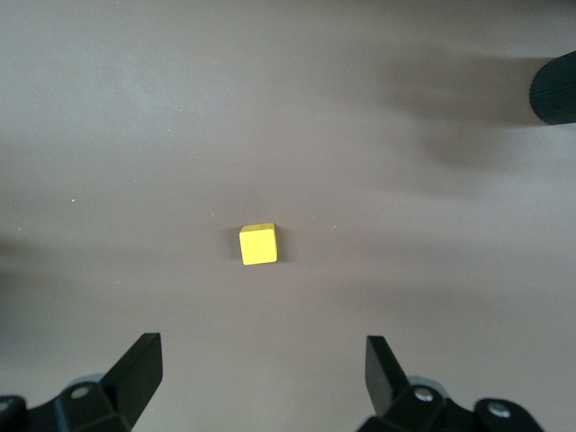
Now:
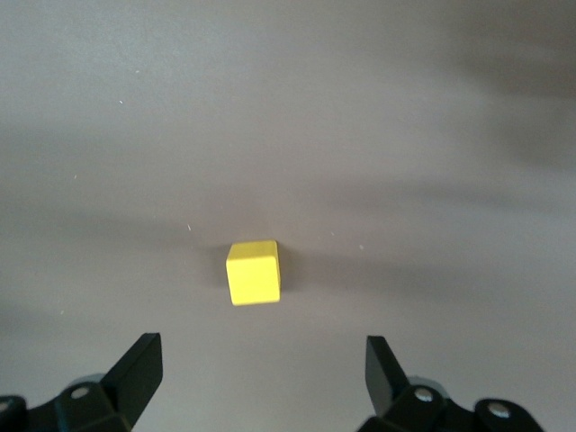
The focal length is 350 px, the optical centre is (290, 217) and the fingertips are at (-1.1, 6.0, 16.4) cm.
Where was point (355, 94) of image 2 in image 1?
[325, 121]
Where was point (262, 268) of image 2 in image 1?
[265, 238]
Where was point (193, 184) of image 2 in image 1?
[215, 183]
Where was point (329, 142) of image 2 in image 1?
[309, 154]
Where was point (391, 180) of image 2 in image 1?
[353, 179]
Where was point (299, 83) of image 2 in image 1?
[287, 115]
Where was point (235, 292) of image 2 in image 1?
[245, 256]
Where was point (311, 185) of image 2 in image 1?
[297, 183]
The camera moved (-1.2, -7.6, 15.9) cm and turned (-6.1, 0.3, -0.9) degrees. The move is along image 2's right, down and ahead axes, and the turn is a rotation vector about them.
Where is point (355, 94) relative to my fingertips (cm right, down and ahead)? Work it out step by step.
Same point in image 1: (325, 121)
Lens distortion: small
Without the rotation = (325, 121) rotated by (6.1, -0.3, 0.9) degrees = (326, 80)
Disparity in x = 326 - 355 = -29 px
Pixels from centre = 326 - 290 = 36 px
Depth = (focal length * move right - pixels from centre * move ahead) / disparity = (350 * (-1.2) - 36 * 15.9) / (-29) = (-420 - 572.4) / (-29) = -992.4 / (-29) = 34.2 cm
Right of the camera ~ 6.5 cm
Down from the camera ~ -12.2 cm
From the fingertips = (right, down, depth) - fingertips = (6.5, -12.2, 34.2) - (-1.1, 6.0, 16.4) = (7.6, -18.2, 17.8) cm
Would closing now pinch that exact spot? no
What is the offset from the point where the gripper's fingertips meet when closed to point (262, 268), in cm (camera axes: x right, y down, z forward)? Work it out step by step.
Same point in image 1: (265, 238)
Lens distortion: small
Without the rotation = (265, 238) rotated by (6.1, -0.3, 0.9) degrees = (263, 200)
Disparity in y = 200 - 268 = -68 px
Pixels from centre = 200 - 217 = -17 px
Depth = (focal length * move down - pixels from centre * move ahead) / disparity = (350 * (-7.6) - (-17) * 15.9) / (-68) = (-2660 - (-270.3)) / (-68) = -2389.7 / (-68) = 35.1 cm
Right of the camera = (x - centre x) * depth / focal length = (262 - 290) * 35.1 / 350 = -2.8 cm
Down from the camera = (y - centre y) * depth / focal length = (268 - 217) * 35.1 / 350 = 5.1 cm
From the fingertips = (right, down, depth) - fingertips = (-2.8, 5.1, 35.1) - (-1.1, 6.0, 16.4) = (-1.7, -0.9, 18.7) cm
Would closing now pinch that exact spot? no
